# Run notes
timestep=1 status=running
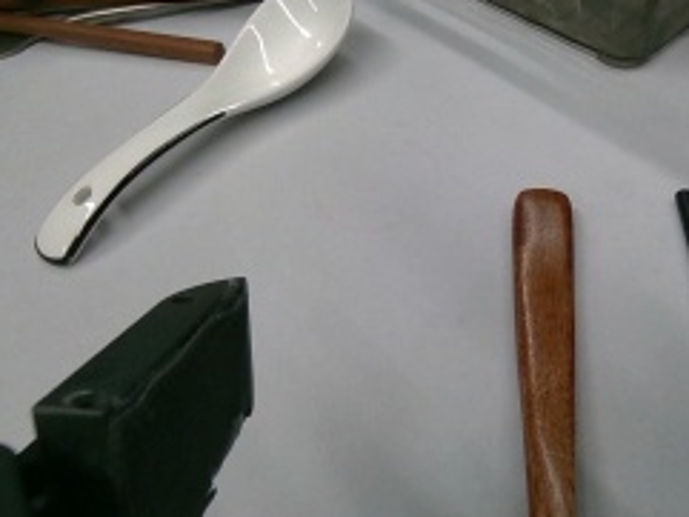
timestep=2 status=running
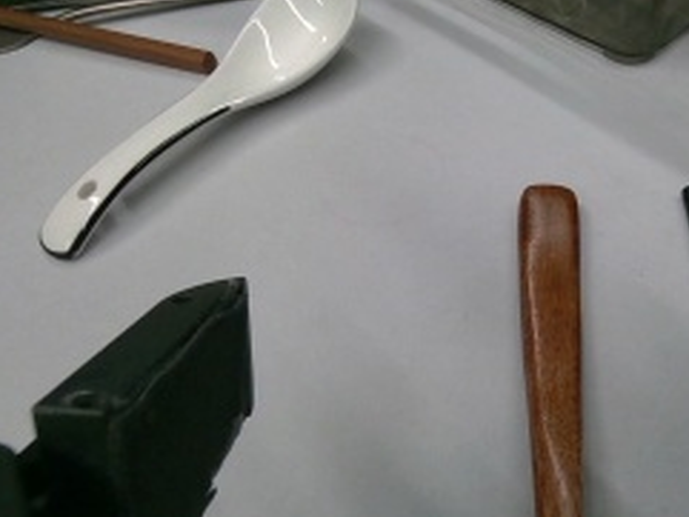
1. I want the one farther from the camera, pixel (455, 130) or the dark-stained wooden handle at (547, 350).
Pixel (455, 130).
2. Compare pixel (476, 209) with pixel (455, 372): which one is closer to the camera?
Pixel (455, 372).
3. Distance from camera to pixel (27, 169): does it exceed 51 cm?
Nope.
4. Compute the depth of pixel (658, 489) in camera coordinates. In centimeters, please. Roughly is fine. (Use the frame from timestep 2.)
12 cm.
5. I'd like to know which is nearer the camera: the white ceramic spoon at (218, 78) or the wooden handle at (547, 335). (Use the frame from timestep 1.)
The wooden handle.
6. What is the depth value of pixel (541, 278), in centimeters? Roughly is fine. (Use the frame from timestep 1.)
15 cm.
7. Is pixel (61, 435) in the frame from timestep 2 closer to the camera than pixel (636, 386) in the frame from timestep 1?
Yep.
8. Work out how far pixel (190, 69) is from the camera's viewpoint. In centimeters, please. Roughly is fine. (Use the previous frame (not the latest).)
25 cm.
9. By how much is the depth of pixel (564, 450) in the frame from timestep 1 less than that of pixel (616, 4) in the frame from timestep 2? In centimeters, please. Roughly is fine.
7 cm.
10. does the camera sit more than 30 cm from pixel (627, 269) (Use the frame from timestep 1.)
Nope.
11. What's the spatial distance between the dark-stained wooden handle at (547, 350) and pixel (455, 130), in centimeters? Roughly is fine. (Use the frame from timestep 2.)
9 cm.
